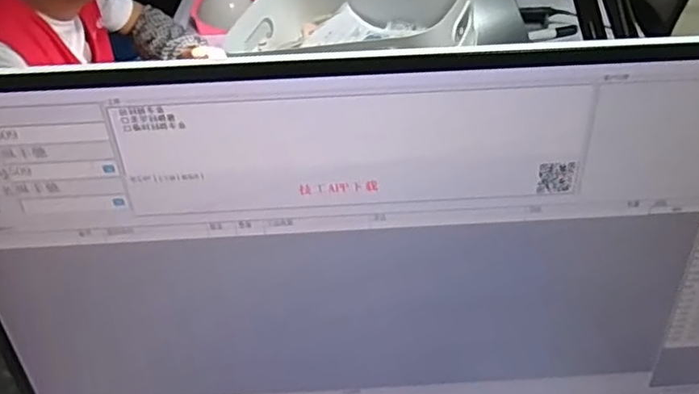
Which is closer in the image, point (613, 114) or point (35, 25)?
point (613, 114)

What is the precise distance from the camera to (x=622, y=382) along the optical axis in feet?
1.578

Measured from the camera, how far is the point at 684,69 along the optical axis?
320 millimetres

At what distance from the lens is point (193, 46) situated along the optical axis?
131.3cm

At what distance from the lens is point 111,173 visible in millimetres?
342

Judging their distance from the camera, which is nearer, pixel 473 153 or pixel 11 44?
pixel 473 153

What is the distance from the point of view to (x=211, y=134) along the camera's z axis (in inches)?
13.17

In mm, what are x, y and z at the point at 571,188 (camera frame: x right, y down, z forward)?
(130, -6, 365)

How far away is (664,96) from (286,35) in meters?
0.662

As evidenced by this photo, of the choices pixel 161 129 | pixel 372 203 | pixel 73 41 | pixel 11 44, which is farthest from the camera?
pixel 73 41

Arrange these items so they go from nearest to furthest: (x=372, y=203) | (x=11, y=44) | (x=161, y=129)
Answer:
1. (x=161, y=129)
2. (x=372, y=203)
3. (x=11, y=44)

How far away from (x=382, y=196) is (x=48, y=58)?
99.3cm

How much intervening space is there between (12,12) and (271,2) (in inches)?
21.24

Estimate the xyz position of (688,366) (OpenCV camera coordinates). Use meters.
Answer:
(0.343, 0.168, 0.652)

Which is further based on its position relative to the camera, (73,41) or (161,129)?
(73,41)

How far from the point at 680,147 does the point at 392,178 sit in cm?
16.5

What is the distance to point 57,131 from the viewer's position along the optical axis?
32.6 centimetres

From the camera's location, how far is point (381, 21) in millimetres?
884

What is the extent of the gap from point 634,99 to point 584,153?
0.040m

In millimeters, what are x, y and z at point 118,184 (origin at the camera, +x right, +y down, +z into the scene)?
(-126, -8, 347)

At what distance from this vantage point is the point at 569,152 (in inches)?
13.90

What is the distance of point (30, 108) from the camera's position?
31.8 cm

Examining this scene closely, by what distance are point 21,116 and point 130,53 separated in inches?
45.45
